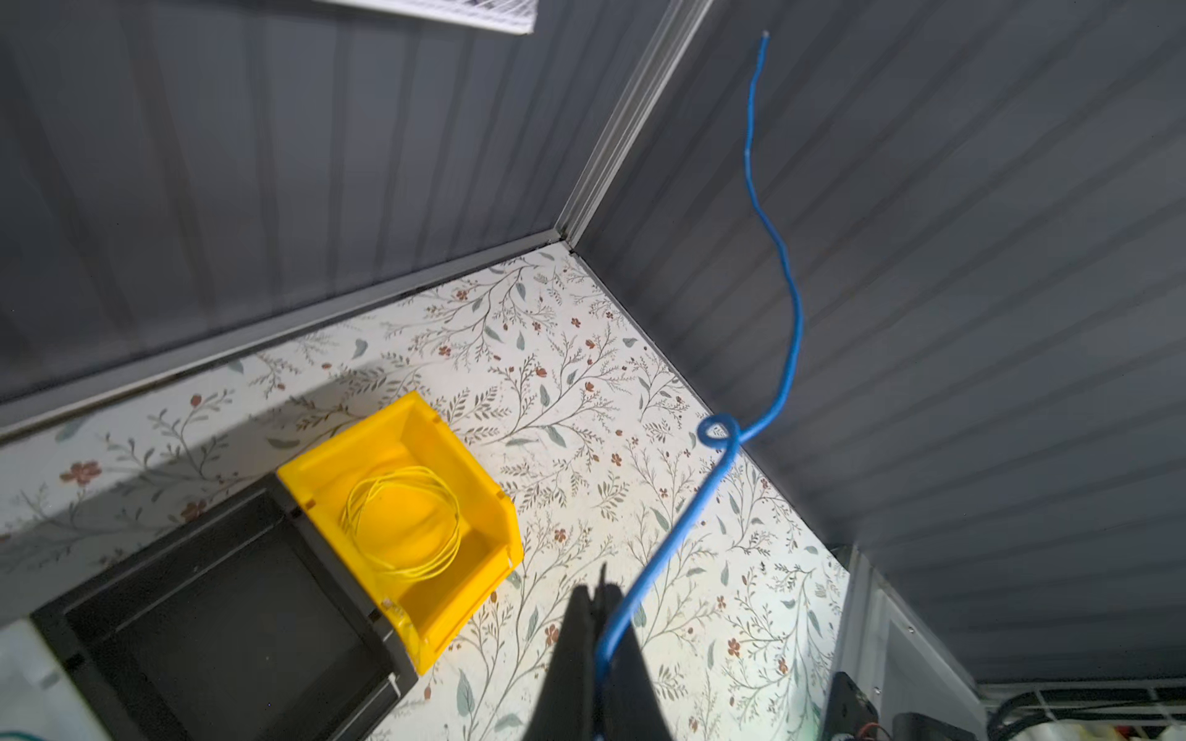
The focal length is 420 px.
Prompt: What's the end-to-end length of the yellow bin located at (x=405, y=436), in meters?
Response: roughly 0.180 meters

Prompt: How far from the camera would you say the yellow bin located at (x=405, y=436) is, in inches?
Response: roughly 16.5 inches

